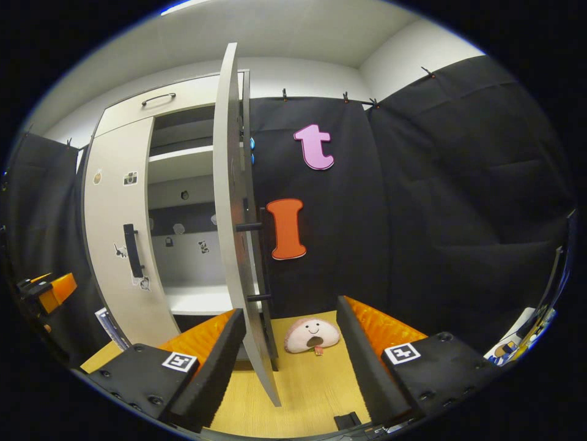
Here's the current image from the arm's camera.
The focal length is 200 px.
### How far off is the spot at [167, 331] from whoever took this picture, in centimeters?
Roughly 24.6 centimeters.

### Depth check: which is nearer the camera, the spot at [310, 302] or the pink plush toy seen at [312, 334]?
The pink plush toy seen at [312, 334].

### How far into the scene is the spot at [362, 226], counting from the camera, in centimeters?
Roughly 62.7 centimeters.

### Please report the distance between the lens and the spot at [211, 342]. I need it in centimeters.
Roughly 8.4 centimeters.

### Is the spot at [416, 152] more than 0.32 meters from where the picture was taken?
Yes.

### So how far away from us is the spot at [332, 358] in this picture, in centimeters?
Roughly 34.6 centimeters.

